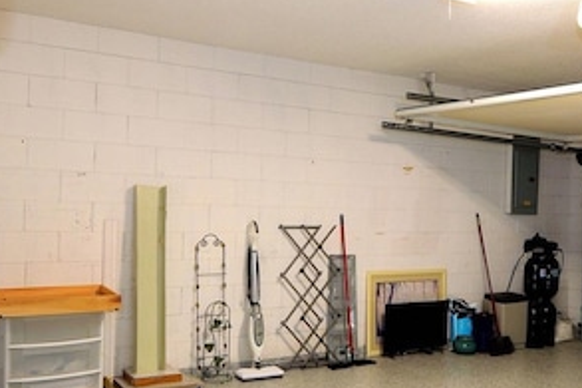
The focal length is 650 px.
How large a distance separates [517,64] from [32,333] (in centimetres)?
439

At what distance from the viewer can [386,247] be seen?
6424 mm

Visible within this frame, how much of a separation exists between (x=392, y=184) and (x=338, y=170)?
636 millimetres

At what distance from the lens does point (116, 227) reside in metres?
5.26

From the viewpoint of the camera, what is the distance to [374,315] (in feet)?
20.6

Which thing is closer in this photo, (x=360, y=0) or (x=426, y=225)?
(x=360, y=0)

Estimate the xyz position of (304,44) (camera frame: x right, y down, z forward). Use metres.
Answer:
(0.13, -1.20, 5.39)

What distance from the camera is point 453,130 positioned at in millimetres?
6646

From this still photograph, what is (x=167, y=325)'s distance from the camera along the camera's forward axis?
213 inches

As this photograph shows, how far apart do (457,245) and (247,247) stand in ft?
7.89

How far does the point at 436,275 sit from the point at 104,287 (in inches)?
129

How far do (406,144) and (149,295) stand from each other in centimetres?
295

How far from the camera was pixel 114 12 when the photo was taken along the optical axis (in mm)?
4860

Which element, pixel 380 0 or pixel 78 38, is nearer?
pixel 380 0

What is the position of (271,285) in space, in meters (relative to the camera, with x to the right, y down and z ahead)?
(-0.16, 0.81, 5.85)

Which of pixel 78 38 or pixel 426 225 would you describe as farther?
pixel 426 225

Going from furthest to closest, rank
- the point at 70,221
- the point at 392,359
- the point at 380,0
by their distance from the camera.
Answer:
the point at 392,359, the point at 70,221, the point at 380,0

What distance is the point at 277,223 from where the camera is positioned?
5892 millimetres

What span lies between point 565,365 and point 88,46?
5.03 meters

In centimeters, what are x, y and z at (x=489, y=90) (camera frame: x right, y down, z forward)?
(219, -114, 700)

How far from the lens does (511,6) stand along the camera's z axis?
3.98 metres

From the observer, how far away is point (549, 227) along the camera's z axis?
7.50 meters

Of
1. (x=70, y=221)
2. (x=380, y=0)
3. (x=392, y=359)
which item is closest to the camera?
(x=380, y=0)
